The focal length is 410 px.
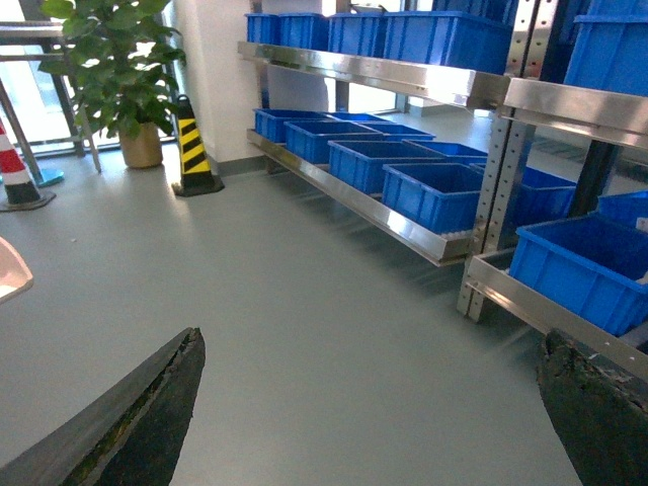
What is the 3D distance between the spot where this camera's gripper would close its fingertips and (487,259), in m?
1.326

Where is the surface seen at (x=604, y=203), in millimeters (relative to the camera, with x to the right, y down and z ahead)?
(984, -172, 1435)

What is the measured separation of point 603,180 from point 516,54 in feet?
2.554

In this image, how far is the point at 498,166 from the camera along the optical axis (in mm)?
1297

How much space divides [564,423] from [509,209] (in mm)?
1366

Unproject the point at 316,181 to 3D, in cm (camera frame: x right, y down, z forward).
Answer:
(-6.5, -35.9, 209.6)

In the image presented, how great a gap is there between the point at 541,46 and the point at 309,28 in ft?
3.626

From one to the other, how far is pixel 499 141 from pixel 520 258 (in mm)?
374

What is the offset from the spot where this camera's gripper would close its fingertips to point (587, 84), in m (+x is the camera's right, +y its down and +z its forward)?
(0.589, -0.409, 0.829)

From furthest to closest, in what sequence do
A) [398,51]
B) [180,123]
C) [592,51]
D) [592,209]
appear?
[180,123] > [592,209] > [398,51] > [592,51]

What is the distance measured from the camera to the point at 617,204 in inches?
55.39

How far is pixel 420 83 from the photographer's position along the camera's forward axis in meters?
1.309

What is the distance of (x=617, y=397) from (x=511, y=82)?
116.8cm

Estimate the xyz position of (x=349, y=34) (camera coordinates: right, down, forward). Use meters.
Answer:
(0.084, -0.873, 1.629)

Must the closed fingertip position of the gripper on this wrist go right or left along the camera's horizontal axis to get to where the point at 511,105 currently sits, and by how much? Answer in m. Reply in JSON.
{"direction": "right", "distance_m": 0.478}

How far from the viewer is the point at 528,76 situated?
3.753 ft

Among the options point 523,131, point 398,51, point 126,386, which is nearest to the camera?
point 126,386

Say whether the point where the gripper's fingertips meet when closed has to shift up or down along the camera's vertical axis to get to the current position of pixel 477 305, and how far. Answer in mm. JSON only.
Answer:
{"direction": "down", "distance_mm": 183}

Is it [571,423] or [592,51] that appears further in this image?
[592,51]

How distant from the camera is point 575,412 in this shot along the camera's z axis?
8.5 cm

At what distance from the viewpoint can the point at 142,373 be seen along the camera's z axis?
8.2cm

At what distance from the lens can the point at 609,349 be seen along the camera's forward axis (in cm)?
101.5

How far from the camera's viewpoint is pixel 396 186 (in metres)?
1.619

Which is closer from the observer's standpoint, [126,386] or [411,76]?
[126,386]

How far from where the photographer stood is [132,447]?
0.071 meters

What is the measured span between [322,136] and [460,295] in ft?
3.472
